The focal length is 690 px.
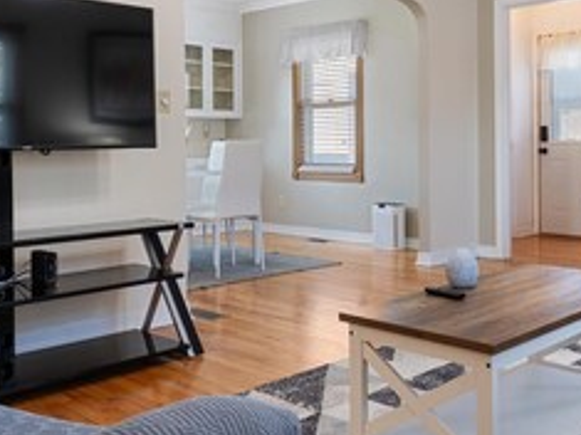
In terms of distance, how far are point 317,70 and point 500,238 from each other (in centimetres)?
281

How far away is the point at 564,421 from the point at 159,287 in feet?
6.81

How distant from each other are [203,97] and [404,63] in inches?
93.7

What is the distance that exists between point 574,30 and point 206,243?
424 centimetres

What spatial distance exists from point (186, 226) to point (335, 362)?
983mm

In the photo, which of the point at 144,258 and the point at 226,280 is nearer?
the point at 144,258

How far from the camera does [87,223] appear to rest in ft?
12.1

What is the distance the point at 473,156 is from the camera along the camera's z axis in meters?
5.66

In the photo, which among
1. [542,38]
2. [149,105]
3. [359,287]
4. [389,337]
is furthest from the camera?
[542,38]

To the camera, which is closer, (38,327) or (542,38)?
(38,327)

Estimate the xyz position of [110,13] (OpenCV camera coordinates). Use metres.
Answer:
(-0.80, -0.96, 3.36)

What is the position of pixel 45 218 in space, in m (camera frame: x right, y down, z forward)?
(-1.10, -0.02, 3.58)

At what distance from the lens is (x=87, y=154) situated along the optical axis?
12.1 ft

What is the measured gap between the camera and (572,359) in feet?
9.18

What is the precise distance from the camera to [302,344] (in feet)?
11.4

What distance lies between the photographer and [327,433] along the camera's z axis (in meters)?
2.41

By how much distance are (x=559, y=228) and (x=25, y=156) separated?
5.16m

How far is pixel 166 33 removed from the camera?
3824mm

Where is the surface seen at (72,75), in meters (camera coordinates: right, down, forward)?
(-0.93, -0.65, 3.31)

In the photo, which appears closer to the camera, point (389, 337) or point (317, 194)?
point (389, 337)

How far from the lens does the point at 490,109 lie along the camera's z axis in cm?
556

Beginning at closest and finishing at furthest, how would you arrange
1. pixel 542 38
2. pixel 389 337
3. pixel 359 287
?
1. pixel 389 337
2. pixel 359 287
3. pixel 542 38

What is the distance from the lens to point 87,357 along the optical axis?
11.0ft
